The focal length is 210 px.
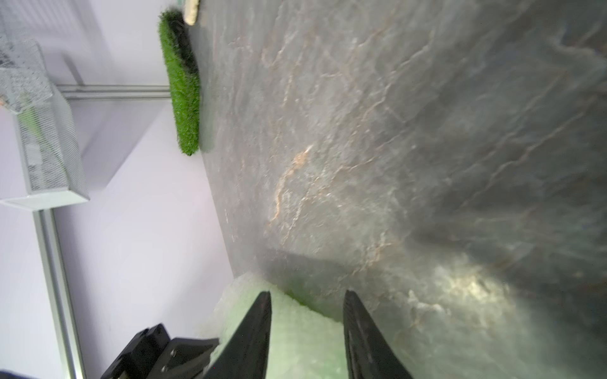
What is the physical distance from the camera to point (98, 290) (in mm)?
562

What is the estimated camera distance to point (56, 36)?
469 millimetres

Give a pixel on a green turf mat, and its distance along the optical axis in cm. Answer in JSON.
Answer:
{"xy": [182, 88], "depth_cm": 48.1}

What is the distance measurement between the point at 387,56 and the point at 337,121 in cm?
4.6

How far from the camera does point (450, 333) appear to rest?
0.105m

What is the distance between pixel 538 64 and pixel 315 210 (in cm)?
14.4

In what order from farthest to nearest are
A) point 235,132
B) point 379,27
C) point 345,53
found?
point 235,132 > point 345,53 > point 379,27

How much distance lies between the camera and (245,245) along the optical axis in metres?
0.420

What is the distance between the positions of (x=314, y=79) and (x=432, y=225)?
114 millimetres

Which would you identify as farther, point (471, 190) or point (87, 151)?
point (87, 151)

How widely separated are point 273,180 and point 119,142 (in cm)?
68.1

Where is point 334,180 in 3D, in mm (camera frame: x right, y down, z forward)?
(21, -3, 155)

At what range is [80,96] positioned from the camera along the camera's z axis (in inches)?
24.04

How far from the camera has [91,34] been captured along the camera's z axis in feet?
1.596

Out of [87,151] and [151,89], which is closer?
[87,151]

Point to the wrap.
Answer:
(305, 335)

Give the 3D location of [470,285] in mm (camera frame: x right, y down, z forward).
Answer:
(72, 41, 93)

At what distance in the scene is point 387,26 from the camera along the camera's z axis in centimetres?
10.0

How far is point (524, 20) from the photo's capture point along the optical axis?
0.065 meters
